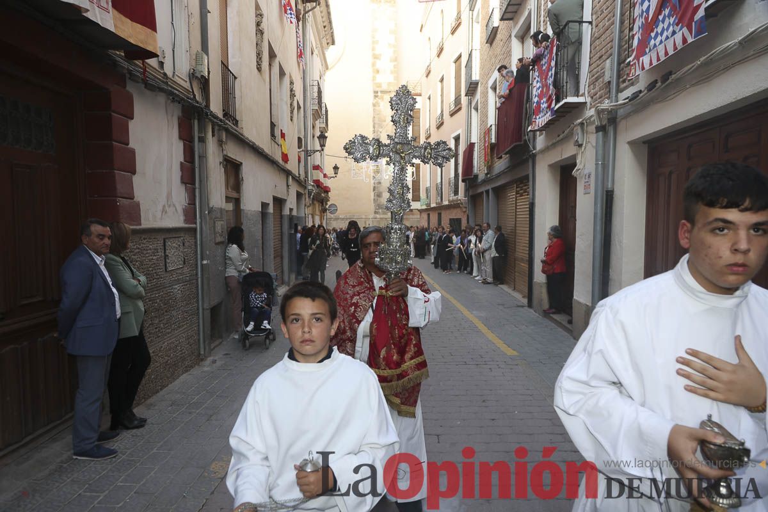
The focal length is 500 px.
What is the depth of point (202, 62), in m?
6.844
